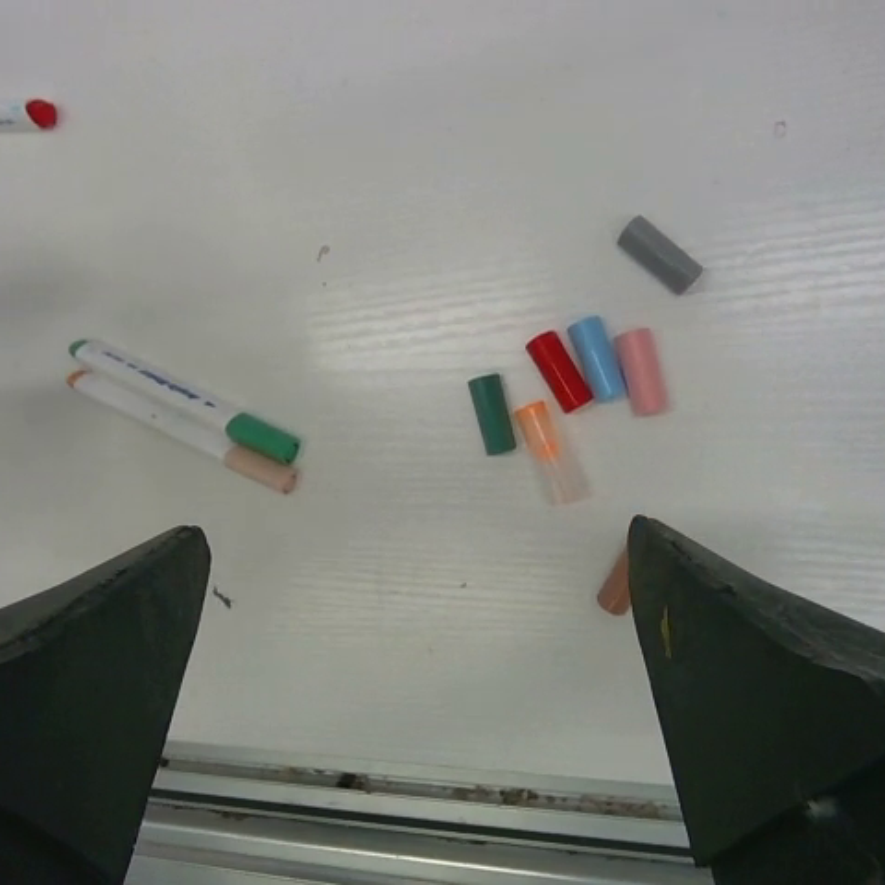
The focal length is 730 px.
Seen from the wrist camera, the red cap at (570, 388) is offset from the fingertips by 5.4 cm to the right.
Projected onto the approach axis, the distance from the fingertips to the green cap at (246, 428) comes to 12.5 cm.
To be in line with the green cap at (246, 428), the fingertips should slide 7.7 cm to the left.
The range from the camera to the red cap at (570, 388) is 26.8 cm.
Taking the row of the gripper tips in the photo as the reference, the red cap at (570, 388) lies above it.
